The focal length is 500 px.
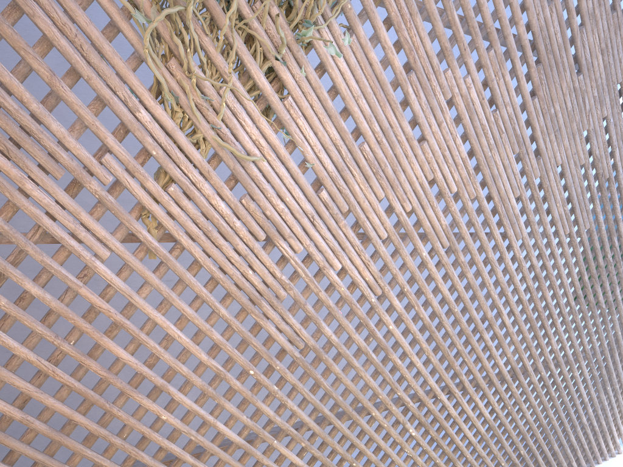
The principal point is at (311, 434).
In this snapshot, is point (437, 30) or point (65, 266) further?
point (65, 266)

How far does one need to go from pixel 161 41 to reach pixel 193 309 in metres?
0.72

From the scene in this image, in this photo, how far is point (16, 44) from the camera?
3.80ft

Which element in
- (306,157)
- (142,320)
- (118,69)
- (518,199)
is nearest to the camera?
(118,69)

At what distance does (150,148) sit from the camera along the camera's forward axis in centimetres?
139

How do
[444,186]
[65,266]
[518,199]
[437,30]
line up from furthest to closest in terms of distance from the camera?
[65,266] > [518,199] > [444,186] > [437,30]

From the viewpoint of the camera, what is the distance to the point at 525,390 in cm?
297

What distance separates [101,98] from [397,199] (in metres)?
1.09

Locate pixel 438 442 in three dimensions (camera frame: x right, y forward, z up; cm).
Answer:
(67, 264, -4)

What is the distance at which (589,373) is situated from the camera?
349 centimetres

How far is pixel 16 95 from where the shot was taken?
3.91ft

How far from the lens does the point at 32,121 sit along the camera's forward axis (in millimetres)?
1225

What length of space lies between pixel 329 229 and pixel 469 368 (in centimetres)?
114

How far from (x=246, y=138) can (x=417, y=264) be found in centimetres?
243

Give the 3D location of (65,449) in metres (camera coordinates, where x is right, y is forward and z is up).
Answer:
(-1.46, 2.97, -0.09)

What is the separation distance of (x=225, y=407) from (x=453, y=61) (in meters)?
1.55

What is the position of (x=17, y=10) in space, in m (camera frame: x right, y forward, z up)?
(-0.69, 1.18, 1.00)

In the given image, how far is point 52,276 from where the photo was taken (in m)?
1.41

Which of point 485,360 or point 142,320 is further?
point 142,320

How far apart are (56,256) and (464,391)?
6.76 ft

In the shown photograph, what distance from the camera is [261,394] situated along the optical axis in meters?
3.48

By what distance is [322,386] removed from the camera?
2045 millimetres

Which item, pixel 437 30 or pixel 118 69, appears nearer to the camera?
pixel 118 69
